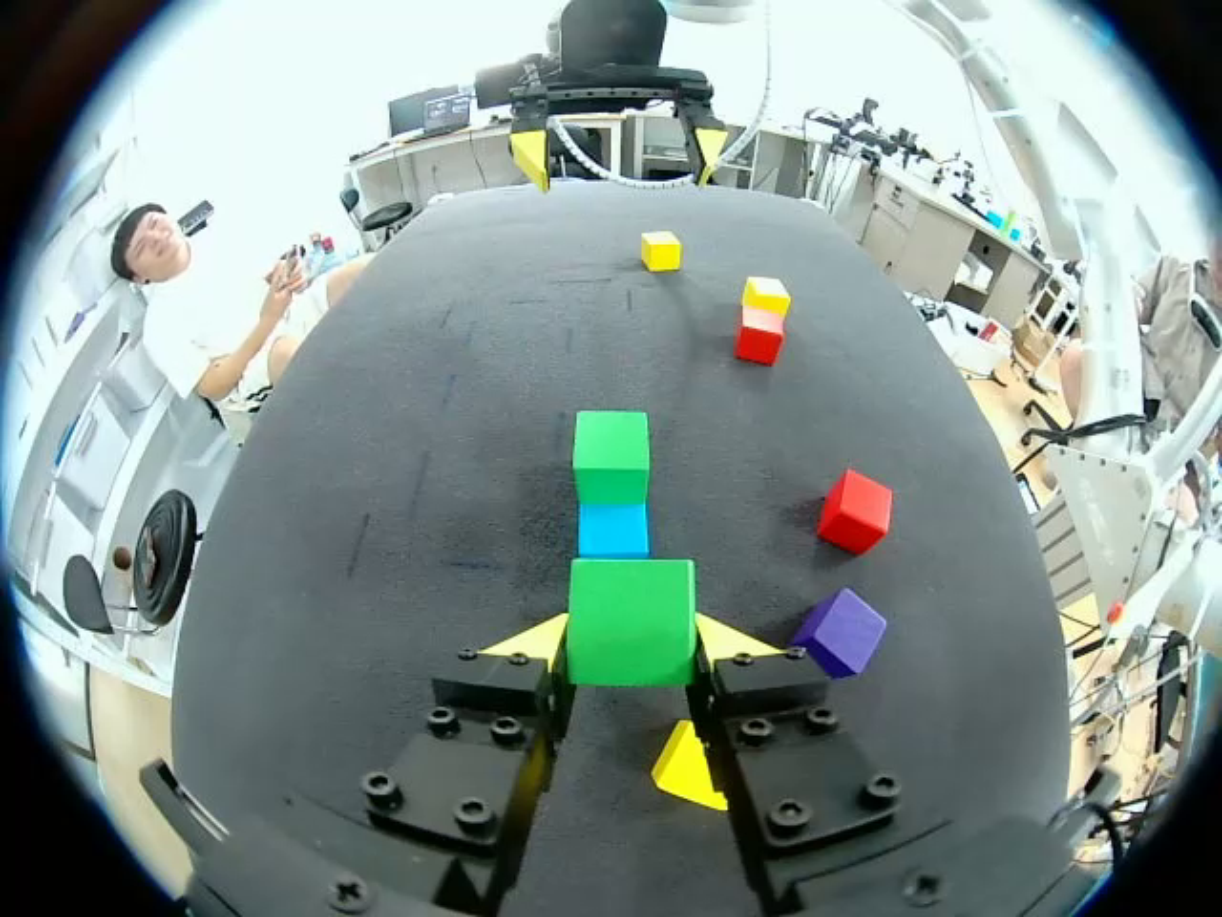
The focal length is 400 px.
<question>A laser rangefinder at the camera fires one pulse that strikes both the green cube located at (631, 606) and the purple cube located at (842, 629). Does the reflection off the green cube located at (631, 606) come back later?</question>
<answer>no</answer>
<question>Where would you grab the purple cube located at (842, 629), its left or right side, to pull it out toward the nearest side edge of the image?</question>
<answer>right</answer>
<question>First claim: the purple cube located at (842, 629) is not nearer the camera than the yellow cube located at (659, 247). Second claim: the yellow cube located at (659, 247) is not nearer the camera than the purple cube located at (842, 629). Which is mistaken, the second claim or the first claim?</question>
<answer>the first claim</answer>
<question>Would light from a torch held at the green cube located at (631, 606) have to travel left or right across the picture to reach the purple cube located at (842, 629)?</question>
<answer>right</answer>
